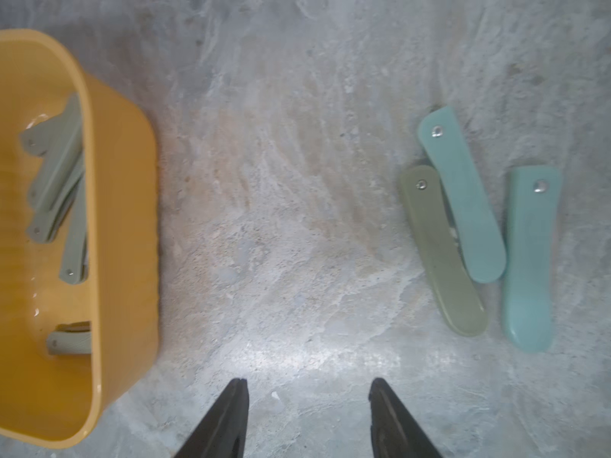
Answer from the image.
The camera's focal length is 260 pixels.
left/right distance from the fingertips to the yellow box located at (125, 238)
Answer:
125 mm to the left.
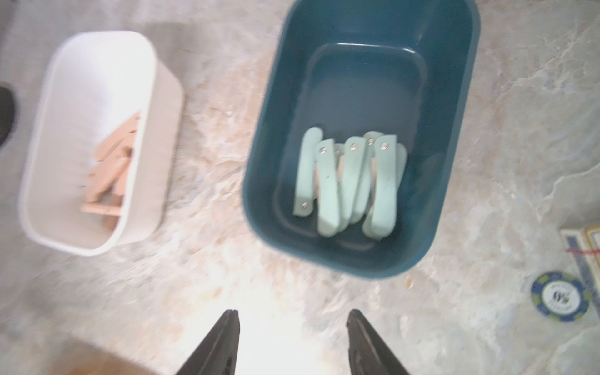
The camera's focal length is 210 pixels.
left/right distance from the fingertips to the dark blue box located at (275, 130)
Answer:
20 mm to the left.
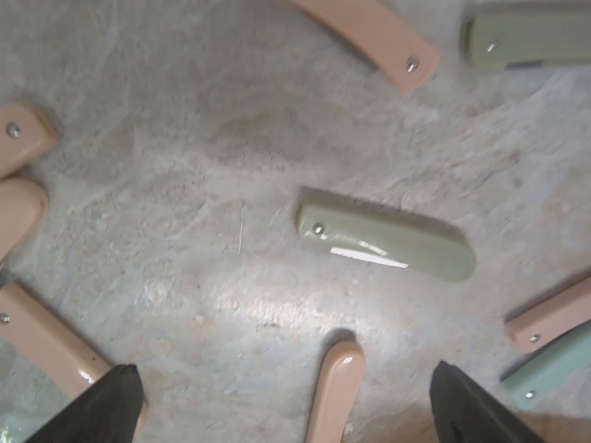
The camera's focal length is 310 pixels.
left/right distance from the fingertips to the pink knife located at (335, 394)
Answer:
27 mm to the right.
